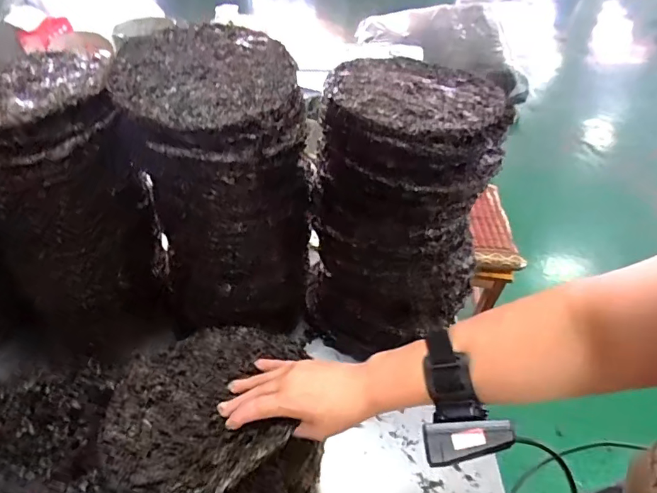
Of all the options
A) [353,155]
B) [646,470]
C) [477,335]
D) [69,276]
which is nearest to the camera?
[646,470]

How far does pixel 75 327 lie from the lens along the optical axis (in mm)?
730

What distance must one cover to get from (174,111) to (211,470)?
333mm

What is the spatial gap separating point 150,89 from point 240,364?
0.998 feet

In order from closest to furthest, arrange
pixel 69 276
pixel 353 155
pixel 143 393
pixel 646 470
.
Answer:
pixel 646 470
pixel 143 393
pixel 353 155
pixel 69 276

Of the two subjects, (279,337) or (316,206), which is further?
(316,206)

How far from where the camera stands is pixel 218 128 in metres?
0.459

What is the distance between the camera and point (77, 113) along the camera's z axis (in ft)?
1.649

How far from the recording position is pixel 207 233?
57.4cm

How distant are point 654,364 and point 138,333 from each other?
0.688 metres

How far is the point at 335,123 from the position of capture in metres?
0.529

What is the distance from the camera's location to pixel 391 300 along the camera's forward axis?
0.628 metres

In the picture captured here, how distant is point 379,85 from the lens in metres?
0.564

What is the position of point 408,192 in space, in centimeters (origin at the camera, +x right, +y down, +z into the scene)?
(8.5, -5.7, 51.2)

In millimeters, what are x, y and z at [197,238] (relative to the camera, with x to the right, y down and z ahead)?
(-163, -10, 586)

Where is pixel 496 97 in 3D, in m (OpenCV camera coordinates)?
(0.197, -0.176, 0.571)

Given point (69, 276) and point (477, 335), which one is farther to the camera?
point (69, 276)

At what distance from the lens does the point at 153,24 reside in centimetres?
156.2

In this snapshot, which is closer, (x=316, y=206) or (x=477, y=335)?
(x=477, y=335)

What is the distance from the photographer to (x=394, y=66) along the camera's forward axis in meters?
0.614

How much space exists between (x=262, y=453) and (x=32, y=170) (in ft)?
1.246

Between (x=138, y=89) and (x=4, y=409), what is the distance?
16.53 inches

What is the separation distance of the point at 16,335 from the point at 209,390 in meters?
0.428
